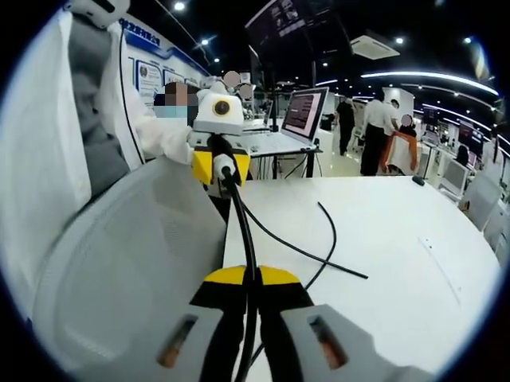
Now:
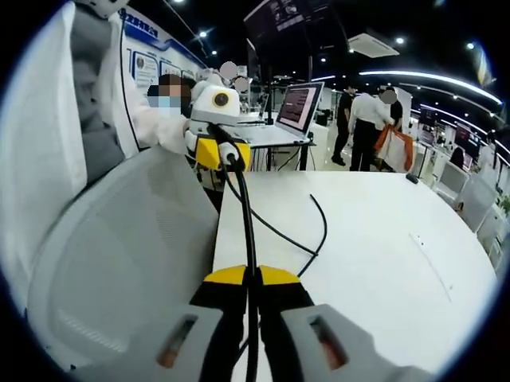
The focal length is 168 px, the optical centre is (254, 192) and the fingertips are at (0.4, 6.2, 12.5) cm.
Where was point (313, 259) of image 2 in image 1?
[323, 268]
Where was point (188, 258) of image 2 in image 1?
[196, 269]
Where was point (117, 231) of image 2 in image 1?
[123, 244]
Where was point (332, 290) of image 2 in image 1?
[341, 297]
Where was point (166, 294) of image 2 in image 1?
[173, 305]
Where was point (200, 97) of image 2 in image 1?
[200, 106]
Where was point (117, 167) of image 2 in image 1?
[122, 179]
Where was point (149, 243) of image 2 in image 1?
[156, 254]
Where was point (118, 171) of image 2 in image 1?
[123, 183]
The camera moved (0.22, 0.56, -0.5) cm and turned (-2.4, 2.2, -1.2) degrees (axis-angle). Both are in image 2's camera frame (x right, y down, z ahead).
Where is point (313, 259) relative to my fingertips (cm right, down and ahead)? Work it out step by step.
Same point in image 1: (323, 268)
Lens distortion: too large to triangulate
Depth by eye ≈ 32.0 cm
Right of the camera ≈ 12.4 cm
Down from the camera ≈ 14.3 cm
From the fingertips = (right, down, depth) - fingertips = (12.4, 14.3, 32.0) - (0.4, 6.2, 12.5) = (12.0, 8.1, 19.5) cm
If I closed now, would that point be between the fingertips? no
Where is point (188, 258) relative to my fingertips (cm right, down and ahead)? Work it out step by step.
Same point in image 1: (196, 269)
Lens distortion: too large to triangulate
Depth by eye ≈ 30.8 cm
Right of the camera ≈ -13.6 cm
Down from the camera ≈ 13.6 cm
From the fingertips = (right, down, depth) - fingertips = (-13.6, 13.6, 30.8) - (0.4, 6.2, 12.5) = (-14.0, 7.4, 18.3) cm
If I closed now, would that point be between the fingertips? no
